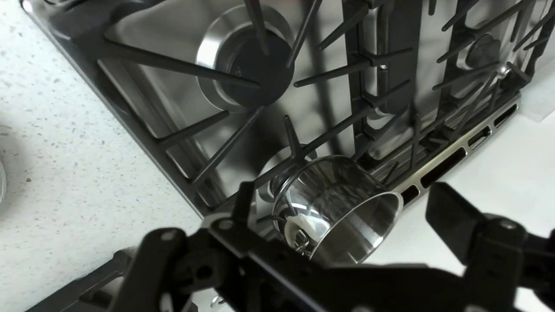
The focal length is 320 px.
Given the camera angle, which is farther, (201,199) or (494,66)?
(494,66)

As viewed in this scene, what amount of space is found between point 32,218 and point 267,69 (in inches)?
11.49

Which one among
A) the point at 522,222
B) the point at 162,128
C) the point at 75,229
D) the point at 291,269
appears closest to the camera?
the point at 291,269

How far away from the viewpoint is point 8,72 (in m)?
0.246

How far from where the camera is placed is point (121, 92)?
0.888 ft

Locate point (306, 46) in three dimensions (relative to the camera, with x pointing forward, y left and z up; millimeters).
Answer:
(362, -30, 127)

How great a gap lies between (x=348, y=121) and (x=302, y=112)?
0.067 metres

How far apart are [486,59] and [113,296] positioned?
74.3 cm

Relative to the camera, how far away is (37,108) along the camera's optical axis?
0.888ft

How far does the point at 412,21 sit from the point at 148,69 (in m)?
0.365

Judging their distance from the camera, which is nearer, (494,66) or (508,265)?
(508,265)

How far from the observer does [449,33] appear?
511 millimetres

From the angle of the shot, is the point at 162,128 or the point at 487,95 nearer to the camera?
the point at 162,128

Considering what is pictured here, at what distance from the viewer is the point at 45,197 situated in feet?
1.045

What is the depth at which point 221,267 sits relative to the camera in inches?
4.53

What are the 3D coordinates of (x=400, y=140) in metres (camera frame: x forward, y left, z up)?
(0.598, -0.228, 0.031)

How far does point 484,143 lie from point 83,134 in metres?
0.784

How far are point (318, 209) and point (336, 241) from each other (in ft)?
0.327

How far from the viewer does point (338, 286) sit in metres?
0.076

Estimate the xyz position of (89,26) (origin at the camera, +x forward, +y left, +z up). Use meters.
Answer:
(0.222, 0.132, 0.091)

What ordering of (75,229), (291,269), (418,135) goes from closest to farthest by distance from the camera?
(291,269), (75,229), (418,135)

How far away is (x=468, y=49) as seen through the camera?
1.789 ft

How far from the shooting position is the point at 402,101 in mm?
504
